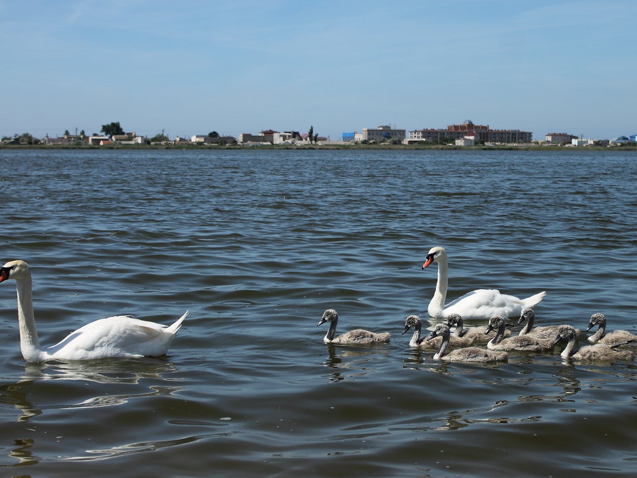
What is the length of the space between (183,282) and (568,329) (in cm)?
693

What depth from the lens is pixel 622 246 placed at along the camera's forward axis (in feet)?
62.2

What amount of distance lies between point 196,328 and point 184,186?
1237 inches

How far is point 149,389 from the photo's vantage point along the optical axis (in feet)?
26.1

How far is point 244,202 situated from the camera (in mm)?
31106

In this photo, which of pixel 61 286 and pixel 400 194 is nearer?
pixel 61 286

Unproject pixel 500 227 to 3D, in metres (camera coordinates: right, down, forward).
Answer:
(5.26, -0.33, 22.63)

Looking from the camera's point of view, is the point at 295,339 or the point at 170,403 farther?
the point at 295,339

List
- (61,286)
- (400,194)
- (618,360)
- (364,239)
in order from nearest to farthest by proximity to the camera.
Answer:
(618,360), (61,286), (364,239), (400,194)

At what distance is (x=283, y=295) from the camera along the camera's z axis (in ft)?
42.1

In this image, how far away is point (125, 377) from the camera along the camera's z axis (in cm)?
845

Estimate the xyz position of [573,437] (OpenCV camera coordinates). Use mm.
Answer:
(2194, 1710, 6731)

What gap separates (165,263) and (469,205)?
56.8 ft

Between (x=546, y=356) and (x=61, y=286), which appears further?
(x=61, y=286)

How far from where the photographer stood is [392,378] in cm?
847

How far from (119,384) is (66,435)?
1380 mm

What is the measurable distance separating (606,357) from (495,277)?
5704 millimetres

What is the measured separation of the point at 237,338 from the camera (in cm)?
1015

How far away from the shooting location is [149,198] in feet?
105

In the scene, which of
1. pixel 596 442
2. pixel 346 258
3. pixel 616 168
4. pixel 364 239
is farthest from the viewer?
pixel 616 168

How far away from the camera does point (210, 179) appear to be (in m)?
49.0

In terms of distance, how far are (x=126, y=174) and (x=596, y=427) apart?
5121 cm

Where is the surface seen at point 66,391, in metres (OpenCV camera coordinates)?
(-2.51, 1.51, 7.92)
